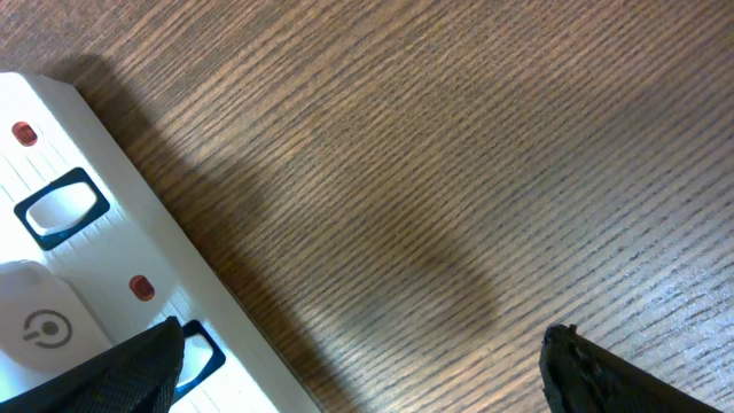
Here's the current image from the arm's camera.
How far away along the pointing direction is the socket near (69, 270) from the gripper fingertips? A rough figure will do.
0.01 m
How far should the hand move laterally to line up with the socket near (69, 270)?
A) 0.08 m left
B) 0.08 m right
A) 0.08 m left
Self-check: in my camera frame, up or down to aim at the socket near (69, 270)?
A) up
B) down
A) up
